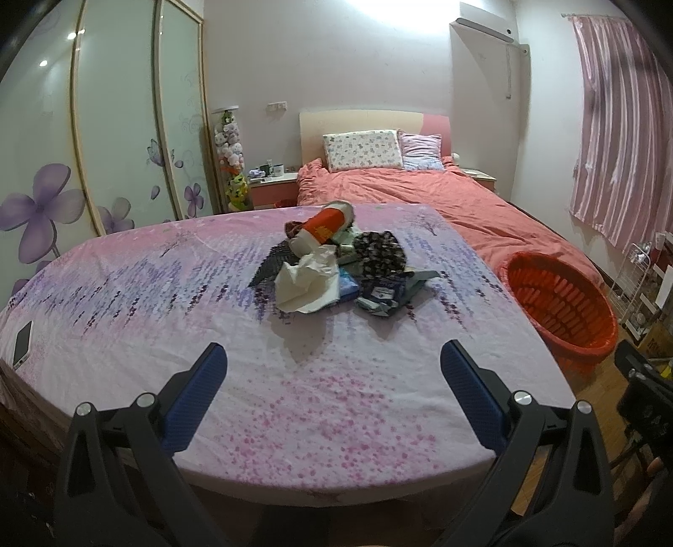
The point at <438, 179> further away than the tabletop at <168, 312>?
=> yes
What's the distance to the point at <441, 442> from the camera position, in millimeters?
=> The point at <441, 442> sits about 170 mm away.
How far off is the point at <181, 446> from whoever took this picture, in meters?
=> The camera is 0.06 m from the point at <181, 446>.
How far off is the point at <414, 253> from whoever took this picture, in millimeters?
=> I'd say 425 mm.
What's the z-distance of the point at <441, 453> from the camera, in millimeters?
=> Estimated at 162 mm.
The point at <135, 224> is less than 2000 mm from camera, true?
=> yes
